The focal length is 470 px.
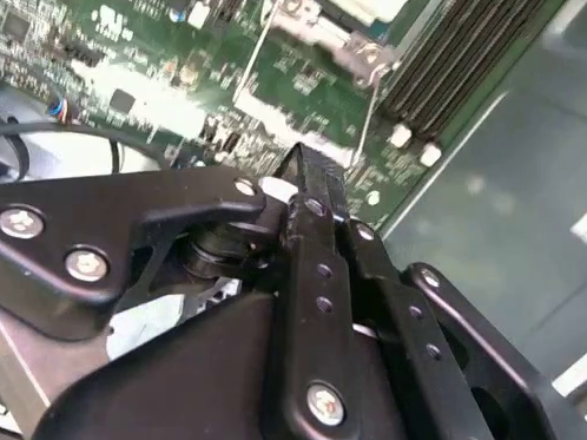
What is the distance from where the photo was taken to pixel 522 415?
0.099m

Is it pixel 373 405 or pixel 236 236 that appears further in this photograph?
pixel 236 236

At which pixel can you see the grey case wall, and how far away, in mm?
(533, 145), 209 mm

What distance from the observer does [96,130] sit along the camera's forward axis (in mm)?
236

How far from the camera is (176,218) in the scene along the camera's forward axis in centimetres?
9.6

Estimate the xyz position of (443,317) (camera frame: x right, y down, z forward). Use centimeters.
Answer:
(3.6, 2.4, 11.5)

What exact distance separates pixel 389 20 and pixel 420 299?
16.2cm

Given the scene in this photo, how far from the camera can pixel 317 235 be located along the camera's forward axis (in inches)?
4.56

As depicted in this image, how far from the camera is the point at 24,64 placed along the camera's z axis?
22.4 centimetres

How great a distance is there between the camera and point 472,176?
0.237 meters

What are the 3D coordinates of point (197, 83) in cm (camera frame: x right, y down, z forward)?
(-5.0, -7.1, 23.6)

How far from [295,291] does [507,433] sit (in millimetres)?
57

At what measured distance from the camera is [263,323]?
0.085 meters

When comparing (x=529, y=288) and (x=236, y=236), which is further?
(x=529, y=288)

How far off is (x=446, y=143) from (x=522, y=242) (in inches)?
3.54

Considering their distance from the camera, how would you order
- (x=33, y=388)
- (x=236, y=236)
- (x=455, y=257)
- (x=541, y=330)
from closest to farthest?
(x=33, y=388)
(x=236, y=236)
(x=541, y=330)
(x=455, y=257)

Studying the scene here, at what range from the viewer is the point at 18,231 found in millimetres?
70

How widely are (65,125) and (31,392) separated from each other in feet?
0.650
